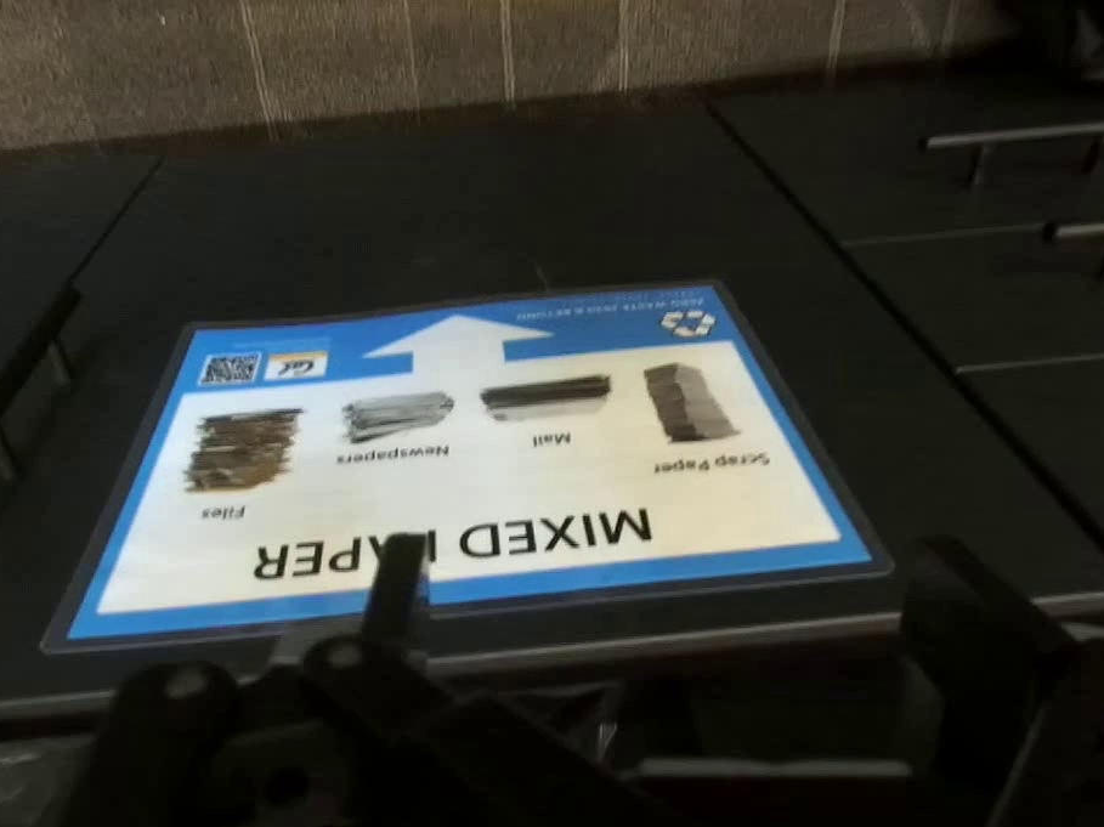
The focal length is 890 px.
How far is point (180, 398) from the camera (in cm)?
42.6
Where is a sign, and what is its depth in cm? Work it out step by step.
Location: (560, 429)
Opposite edges: (119, 487), (801, 427)
Span in the image = √((801 − 119)² + (487 − 427)²) = 685 px
Real span ≈ 28.7 cm
Depth = focal length × real span / span in the image = 890 × 28.7 / 685 = 37.3 cm
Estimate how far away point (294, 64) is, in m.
0.816
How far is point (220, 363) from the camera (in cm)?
45.2
